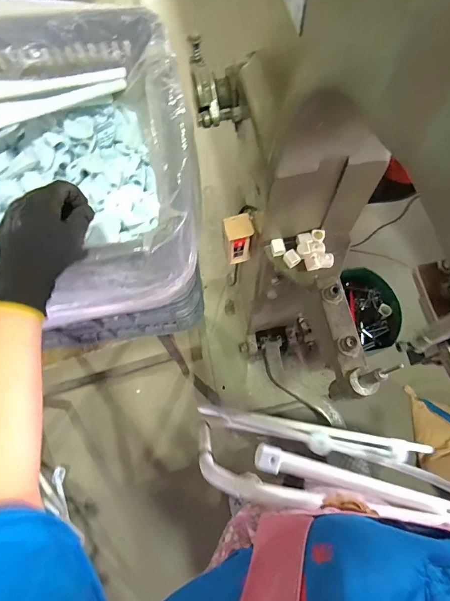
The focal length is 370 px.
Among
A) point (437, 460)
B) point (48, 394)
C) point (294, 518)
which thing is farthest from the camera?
point (48, 394)

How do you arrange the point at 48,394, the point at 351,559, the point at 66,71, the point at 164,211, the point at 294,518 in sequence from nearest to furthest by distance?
the point at 351,559, the point at 294,518, the point at 164,211, the point at 66,71, the point at 48,394

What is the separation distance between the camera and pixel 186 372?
1.424m

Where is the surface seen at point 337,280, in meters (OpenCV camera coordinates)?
(0.175, -0.031, 0.574)

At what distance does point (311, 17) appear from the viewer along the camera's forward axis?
0.310 m

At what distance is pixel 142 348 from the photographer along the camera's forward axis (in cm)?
156.3

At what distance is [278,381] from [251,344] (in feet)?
0.512

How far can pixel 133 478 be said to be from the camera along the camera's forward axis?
4.339 feet

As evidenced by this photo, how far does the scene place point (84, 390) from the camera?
4.803 feet

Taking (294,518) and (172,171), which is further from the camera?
(172,171)

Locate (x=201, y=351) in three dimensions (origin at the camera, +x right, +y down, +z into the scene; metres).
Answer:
(-0.089, 0.200, 1.474)

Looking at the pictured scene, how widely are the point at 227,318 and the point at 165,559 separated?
0.814 metres

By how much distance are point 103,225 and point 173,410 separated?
3.160ft

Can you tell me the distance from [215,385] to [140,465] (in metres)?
0.374

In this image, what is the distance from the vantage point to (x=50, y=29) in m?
0.568

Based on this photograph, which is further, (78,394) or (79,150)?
(78,394)

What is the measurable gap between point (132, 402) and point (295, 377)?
608mm

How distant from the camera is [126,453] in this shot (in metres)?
1.351

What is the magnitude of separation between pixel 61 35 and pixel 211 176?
1221 mm

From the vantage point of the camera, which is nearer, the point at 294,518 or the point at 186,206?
the point at 294,518

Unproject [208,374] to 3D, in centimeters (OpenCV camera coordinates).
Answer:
(-5.9, 27.6, 141.8)

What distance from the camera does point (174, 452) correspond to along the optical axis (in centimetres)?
133.7

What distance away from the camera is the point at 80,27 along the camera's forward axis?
59.6 centimetres
